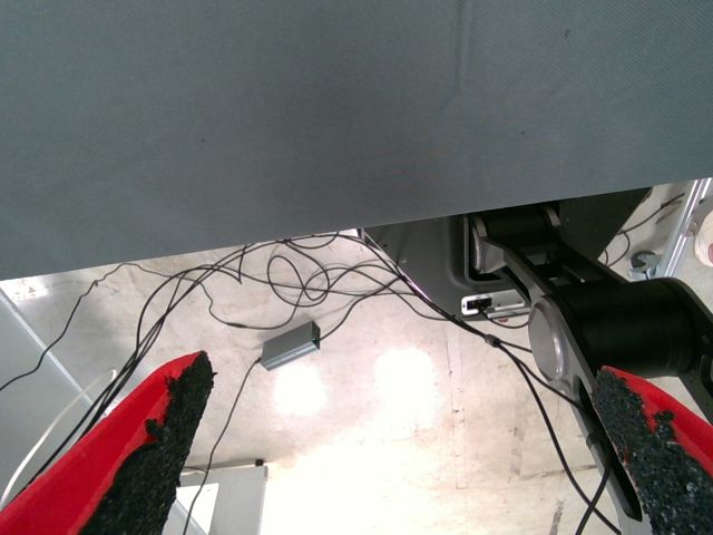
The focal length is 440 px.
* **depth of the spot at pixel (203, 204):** 22.5 cm.
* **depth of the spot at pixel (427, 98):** 20.1 cm.
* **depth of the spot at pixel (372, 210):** 23.4 cm.
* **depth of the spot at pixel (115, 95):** 19.1 cm.
